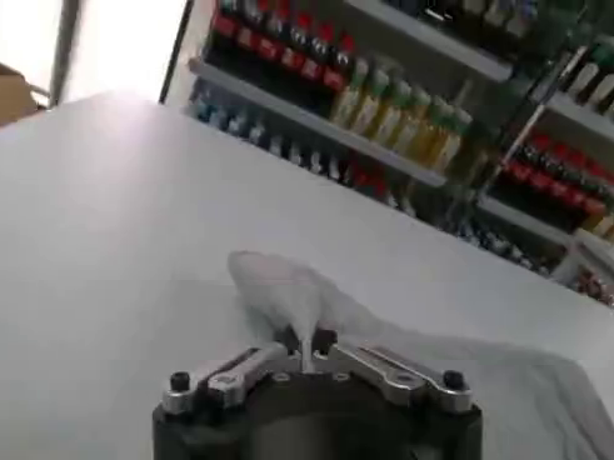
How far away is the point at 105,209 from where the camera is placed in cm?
30.5

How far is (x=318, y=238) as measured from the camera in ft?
1.409

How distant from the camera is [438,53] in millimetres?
1528

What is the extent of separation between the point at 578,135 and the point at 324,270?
1680mm

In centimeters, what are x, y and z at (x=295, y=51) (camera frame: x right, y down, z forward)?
(-3.6, -52.3, 121.7)

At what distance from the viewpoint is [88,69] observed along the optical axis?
5.864ft

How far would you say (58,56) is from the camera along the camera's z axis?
1740 mm

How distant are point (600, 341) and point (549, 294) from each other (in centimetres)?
8.7

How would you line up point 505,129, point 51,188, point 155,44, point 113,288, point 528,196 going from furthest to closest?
point 155,44 > point 528,196 > point 505,129 > point 51,188 > point 113,288

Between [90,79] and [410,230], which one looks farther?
[90,79]

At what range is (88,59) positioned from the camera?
1.770m

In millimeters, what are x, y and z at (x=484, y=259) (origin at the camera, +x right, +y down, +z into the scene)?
(257, 43, 618)

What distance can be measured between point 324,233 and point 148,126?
23.8cm

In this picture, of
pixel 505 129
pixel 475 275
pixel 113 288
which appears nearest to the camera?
pixel 113 288

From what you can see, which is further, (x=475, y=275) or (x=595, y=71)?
(x=595, y=71)

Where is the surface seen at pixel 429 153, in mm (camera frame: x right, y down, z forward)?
(390, -246, 1356)

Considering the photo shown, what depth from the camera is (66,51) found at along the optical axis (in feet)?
5.683

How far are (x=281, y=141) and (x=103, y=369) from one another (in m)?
1.306

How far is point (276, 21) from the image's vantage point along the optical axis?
119.7 centimetres

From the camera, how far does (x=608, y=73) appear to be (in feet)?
4.266

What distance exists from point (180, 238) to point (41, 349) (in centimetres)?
14.3

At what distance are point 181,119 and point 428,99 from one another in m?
0.974
